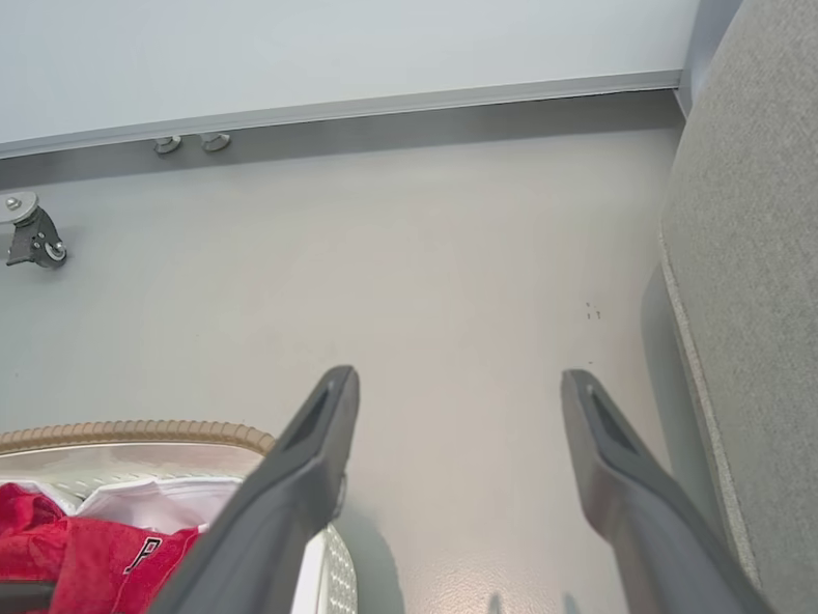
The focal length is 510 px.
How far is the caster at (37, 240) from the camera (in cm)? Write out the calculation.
Physical size ≈ 6.3 cm
Endpoints: (36, 264), (40, 209)
Apparent size = √((40 − 36)² + (264 − 209)²) = 55 px
Depth = focal length × physical size ÷ apparent size = 510 × 6.3 ÷ 55 = 58.4 cm
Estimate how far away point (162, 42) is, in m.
0.511
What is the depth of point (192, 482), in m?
0.317
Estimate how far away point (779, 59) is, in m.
0.208
